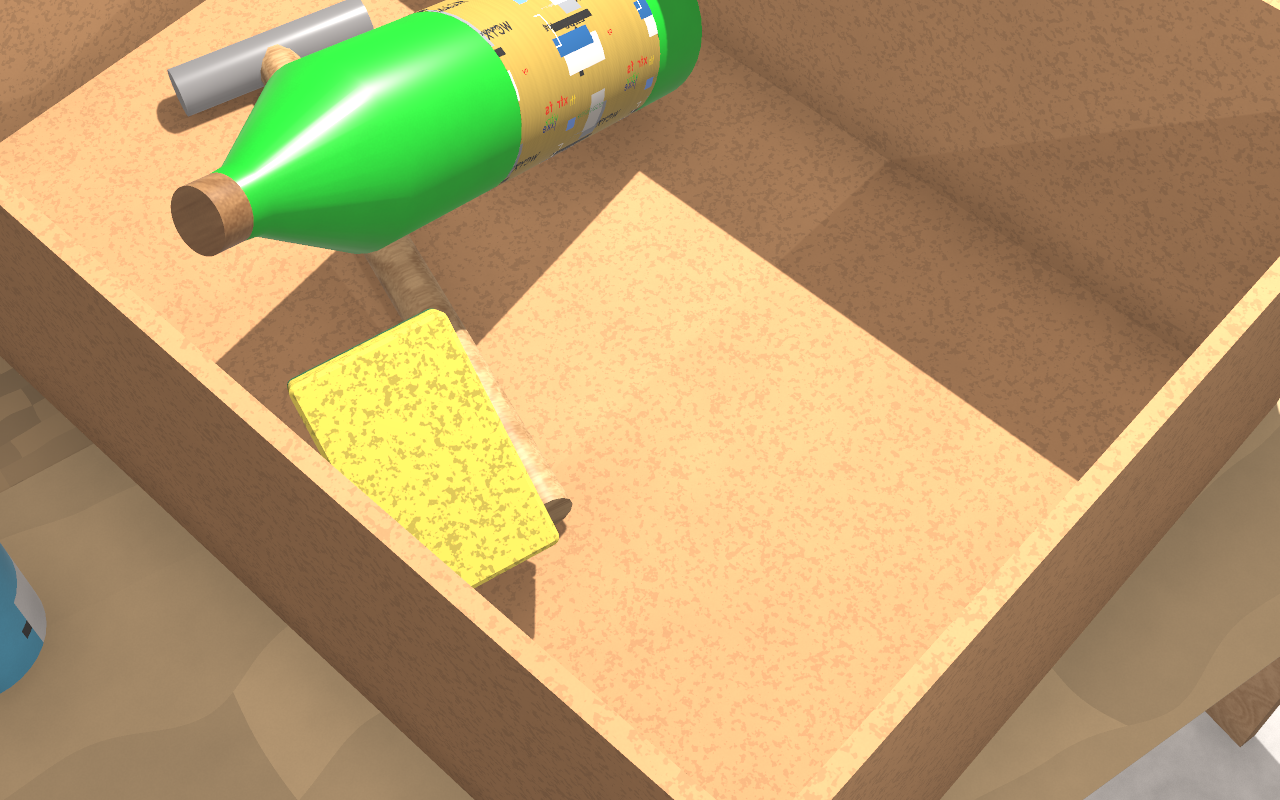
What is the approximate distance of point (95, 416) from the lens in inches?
30.10

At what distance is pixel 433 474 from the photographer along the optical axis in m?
0.718

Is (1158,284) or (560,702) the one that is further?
(1158,284)

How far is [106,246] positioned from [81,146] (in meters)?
0.072

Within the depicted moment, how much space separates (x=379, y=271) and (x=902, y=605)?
0.991 feet

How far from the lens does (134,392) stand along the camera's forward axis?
2.184 feet

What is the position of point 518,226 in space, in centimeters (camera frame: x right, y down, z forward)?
(-6.3, -9.0, 88.1)

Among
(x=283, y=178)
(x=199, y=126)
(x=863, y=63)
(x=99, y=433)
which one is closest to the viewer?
(x=283, y=178)

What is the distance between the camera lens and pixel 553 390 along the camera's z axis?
0.828 meters

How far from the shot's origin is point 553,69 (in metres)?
0.785

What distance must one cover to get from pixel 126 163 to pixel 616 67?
276 millimetres

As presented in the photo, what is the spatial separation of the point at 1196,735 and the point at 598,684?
41.39 inches

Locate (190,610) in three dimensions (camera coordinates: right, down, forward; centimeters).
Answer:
(-20.3, 9.5, 77.0)

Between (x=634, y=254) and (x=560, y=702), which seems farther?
(x=634, y=254)

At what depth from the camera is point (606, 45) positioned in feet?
2.678

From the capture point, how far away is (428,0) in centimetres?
96.8

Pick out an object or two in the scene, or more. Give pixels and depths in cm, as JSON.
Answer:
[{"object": "bottle", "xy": [432, 117], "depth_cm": 72.4}]

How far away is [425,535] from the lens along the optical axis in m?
0.719
